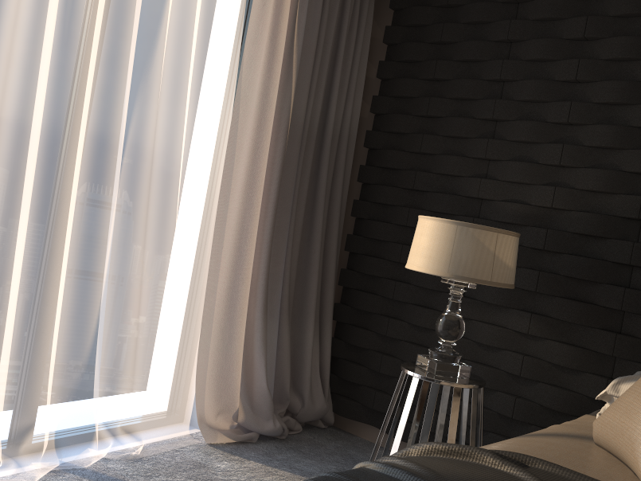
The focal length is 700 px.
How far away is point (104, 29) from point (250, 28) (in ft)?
2.47

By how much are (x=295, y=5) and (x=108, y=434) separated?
84.6 inches

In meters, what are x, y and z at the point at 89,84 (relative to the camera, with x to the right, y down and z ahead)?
(-0.82, -0.56, 2.57)

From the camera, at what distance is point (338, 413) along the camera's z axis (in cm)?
389

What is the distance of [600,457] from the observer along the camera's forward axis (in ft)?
6.41

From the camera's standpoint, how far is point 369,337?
381 centimetres

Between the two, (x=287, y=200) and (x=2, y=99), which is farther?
(x=287, y=200)

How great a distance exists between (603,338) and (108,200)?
2114 millimetres

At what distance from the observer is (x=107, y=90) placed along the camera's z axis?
8.89 feet

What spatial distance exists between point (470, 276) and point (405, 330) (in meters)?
1.04

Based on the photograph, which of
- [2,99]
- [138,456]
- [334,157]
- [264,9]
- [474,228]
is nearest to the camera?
[2,99]

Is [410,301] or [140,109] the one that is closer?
[140,109]

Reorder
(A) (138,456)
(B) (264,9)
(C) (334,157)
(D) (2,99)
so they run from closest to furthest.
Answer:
(D) (2,99)
(A) (138,456)
(B) (264,9)
(C) (334,157)

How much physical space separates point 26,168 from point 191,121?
2.80 feet

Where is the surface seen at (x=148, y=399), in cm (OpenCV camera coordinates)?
(-75, 70, 316)

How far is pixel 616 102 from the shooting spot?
3002mm

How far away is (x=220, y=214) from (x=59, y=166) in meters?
0.87

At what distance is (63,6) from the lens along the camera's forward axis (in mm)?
2540

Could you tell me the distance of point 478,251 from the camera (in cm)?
269

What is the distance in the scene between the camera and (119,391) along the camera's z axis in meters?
2.99

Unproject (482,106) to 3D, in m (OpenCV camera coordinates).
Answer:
(0.82, -0.68, 3.47)

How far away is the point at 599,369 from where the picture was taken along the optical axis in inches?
117
